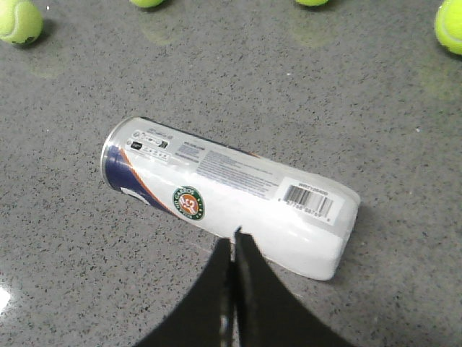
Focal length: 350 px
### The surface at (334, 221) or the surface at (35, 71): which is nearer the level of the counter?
The surface at (35, 71) is lower.

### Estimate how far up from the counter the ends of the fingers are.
I'd estimate 0.186 metres.

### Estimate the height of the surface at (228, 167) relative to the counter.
Its height is 0.076 metres.

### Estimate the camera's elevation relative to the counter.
The camera is at 0.300 metres.

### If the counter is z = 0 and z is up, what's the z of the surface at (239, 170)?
Its height is 0.075 metres.

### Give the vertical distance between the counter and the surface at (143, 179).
Its height is 0.063 metres.

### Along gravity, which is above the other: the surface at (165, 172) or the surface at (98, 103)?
It's the surface at (165, 172).

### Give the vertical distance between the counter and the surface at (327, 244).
Its height is 0.066 metres.

